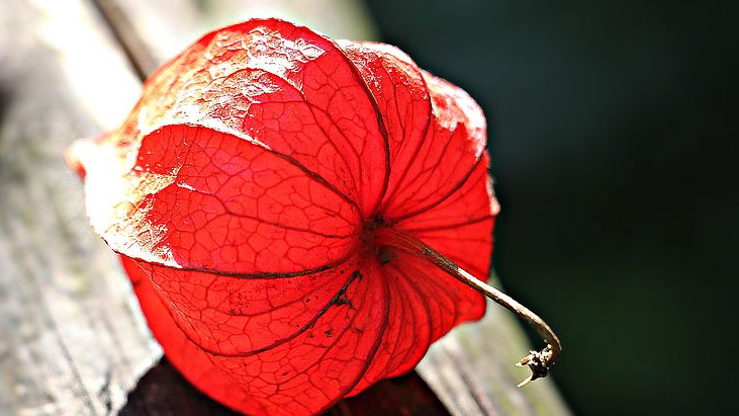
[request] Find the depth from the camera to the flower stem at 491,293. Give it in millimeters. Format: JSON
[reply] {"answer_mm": 137}
